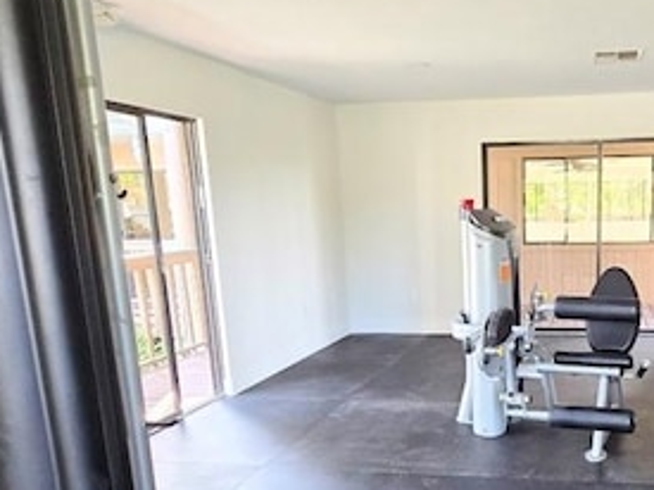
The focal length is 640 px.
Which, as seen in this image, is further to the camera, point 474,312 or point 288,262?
point 288,262

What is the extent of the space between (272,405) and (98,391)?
3.26 meters

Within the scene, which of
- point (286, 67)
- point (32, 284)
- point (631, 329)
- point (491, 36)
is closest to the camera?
point (32, 284)

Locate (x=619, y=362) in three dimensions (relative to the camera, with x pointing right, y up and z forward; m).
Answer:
(1.56, -0.62, 3.11)

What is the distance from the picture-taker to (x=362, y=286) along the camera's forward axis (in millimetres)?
6733

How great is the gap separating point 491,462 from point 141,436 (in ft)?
7.07

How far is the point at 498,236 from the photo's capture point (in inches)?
139

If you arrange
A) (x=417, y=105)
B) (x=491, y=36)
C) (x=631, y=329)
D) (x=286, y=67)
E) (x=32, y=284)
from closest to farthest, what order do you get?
(x=32, y=284) → (x=631, y=329) → (x=491, y=36) → (x=286, y=67) → (x=417, y=105)

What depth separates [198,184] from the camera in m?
4.73

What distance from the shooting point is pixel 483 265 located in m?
3.44

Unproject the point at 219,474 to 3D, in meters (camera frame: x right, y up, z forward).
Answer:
(-0.51, -1.19, 3.35)

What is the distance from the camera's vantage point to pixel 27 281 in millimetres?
1261

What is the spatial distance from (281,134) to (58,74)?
4372mm

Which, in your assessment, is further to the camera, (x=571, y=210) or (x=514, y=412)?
(x=571, y=210)

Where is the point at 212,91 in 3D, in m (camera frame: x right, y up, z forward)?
(-0.66, 0.97, 4.81)

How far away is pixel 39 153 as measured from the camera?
4.17ft

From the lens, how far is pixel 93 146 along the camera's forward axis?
4.64ft

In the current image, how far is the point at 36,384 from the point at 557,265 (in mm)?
5987

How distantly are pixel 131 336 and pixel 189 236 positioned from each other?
12.4 ft

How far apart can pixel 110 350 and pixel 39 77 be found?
1.62 ft

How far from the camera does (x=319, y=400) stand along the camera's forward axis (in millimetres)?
4493

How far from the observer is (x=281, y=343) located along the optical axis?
5.46m

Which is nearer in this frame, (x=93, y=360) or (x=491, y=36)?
(x=93, y=360)
